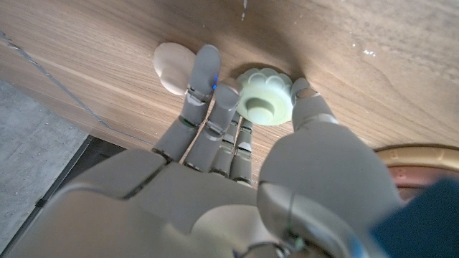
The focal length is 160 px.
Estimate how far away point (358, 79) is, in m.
0.12
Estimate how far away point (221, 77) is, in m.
0.16
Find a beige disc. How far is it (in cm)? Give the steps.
Position in the image: (173, 68)
Edges: (165, 87), (177, 44)
Apparent size = √((177 - 165)² + (87 - 44)²) = 45 px
True size ≈ 3.8 cm
Depth = focal length × true size / apparent size = 160 × 3.8 / 45 = 13.5 cm
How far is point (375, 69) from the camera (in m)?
0.11
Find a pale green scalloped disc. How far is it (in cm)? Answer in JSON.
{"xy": [265, 99], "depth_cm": 12.8}
